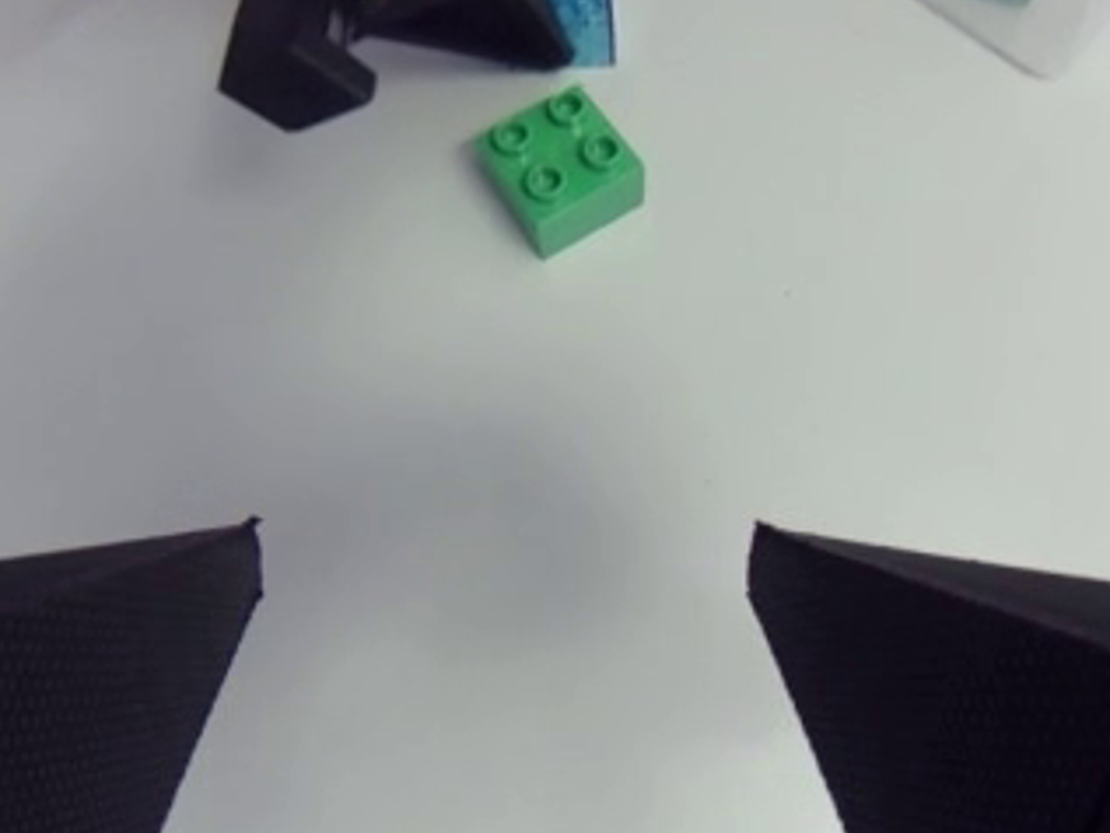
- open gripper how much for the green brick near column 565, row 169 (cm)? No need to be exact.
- It's about 3 cm across.
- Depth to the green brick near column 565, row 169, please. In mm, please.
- That's 193 mm.
